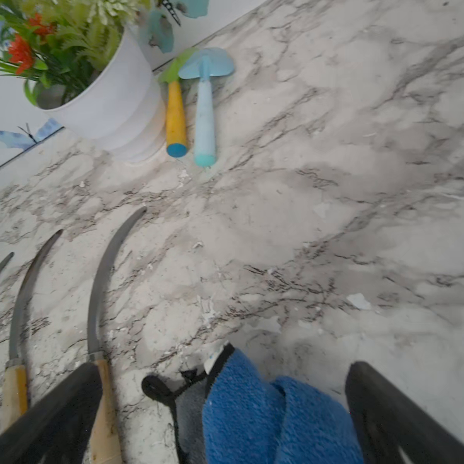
* **claw tip to the white flowerpot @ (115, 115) distance:** 26.6 cm
* **the trowel @ (169, 78) alignment move from the gripper's centerline:** left by 7.3 cm, up by 10.4 cm
* **fingertip plane to the blue rag:** 2.4 cm
* **left-right and up-down from the gripper axis to the blue rag:** right by 2.9 cm, down by 6.8 cm
